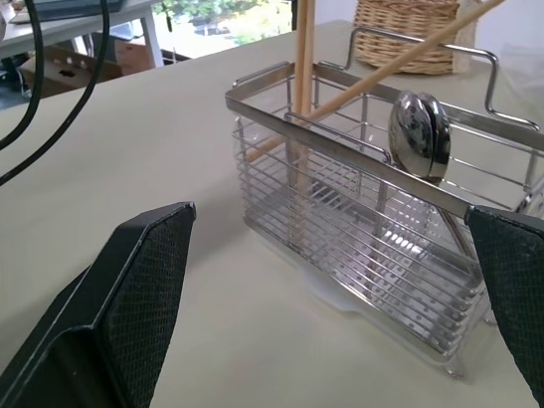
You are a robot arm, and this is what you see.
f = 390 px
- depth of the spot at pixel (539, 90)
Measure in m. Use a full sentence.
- Measured from the camera, the spot at pixel (539, 90) is 0.491 m away.
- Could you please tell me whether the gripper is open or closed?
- The gripper is open, with its two black fingers spread well apart.
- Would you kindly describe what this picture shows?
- A black two-fingered gripper is facing a metal wire rack holding wooden sticks and shiny metal utensils on a pale tabletop, with a woven basket behind it.
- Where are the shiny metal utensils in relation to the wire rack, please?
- The shiny metal utensils are standing in the wire rack.
